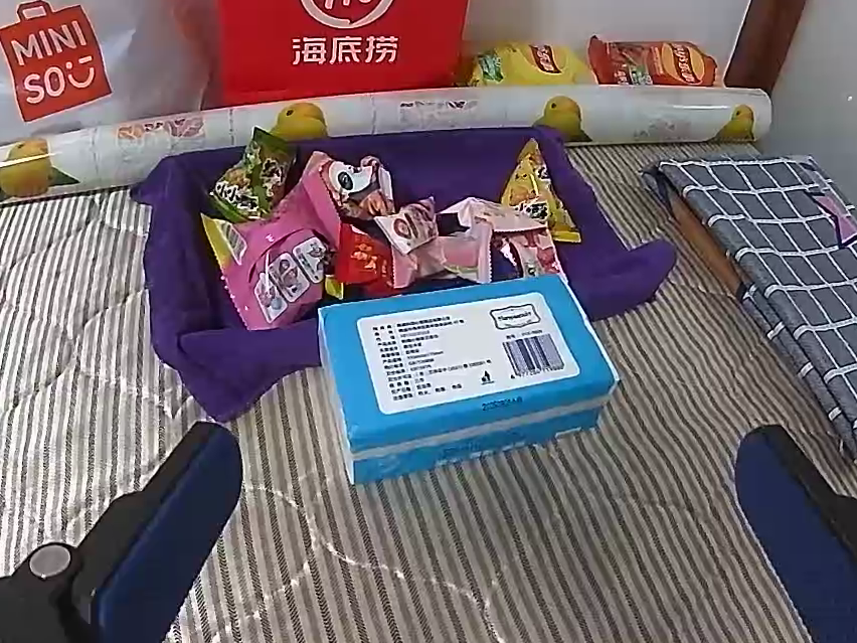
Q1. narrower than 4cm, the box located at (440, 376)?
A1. No.

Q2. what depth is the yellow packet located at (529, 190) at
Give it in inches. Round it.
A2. That's 19in.

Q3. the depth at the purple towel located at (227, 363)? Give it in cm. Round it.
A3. 34cm or so.

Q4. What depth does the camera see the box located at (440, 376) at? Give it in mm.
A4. 321mm, roughly.

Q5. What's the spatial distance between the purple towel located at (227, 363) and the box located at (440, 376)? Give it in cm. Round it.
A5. Best guess: 13cm.

